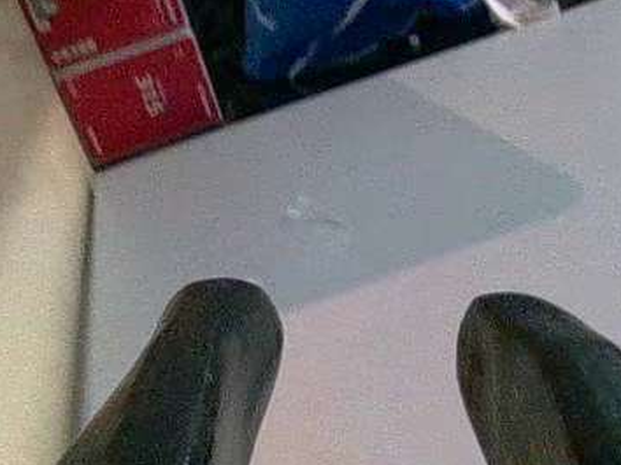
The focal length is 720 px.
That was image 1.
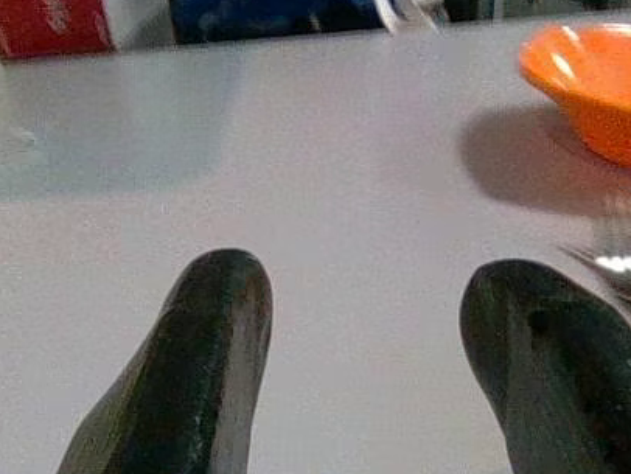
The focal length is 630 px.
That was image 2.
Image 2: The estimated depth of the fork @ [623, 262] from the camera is 27 centimeters.
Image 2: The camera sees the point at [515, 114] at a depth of 44 centimeters.
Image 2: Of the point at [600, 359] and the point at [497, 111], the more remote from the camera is the point at [497, 111].
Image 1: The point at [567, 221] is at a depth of 40 centimeters.
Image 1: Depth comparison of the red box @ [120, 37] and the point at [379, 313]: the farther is the red box @ [120, 37].
